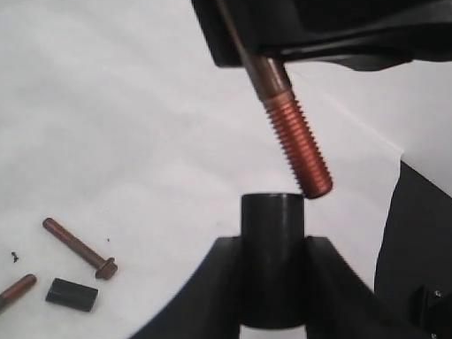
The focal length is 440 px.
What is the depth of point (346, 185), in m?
0.63
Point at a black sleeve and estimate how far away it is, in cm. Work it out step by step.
Position in the image: (271, 225)
Opposite edges: (272, 194), (272, 329)
Span in pixels = 329 − 194 = 135 px
True span ≈ 3.2 cm
Distance from the camera = focal length × true span ÷ span in pixels = 440 × 3.2 ÷ 135 = 10.4 cm
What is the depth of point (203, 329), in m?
0.07
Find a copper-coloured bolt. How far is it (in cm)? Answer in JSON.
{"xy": [293, 140], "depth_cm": 9.7}
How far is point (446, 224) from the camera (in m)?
0.69
